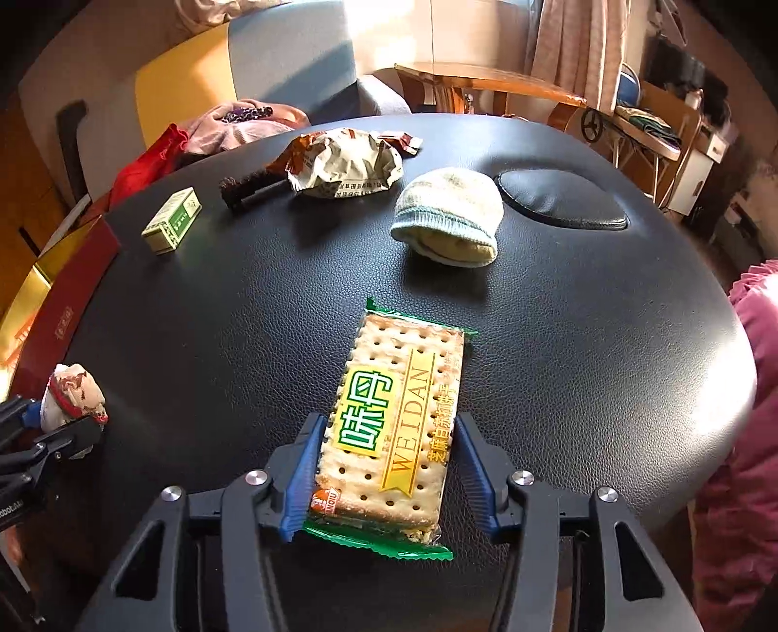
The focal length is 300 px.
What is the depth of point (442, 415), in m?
0.112
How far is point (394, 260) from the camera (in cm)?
19.1
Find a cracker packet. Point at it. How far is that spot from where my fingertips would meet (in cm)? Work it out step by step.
Where the fingertips would meet: at (390, 423), depth: about 12.9 cm
Cracker packet: at (387, 435), depth: about 10.6 cm
Ahead = object depth - fingertip depth = 10.6 - 12.9 = -2.3 cm
Right of the fingertips: about -0.1 cm
Down from the fingertips: about -0.2 cm
Straight-line distance = sqrt(ahead^2 + right^2 + down^2) = sqrt((-2.3)^2 + (-0.1)^2 + (-0.2)^2) = 2.3 cm
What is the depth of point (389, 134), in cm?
27.3
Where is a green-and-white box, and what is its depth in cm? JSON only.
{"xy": [163, 233], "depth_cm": 20.4}
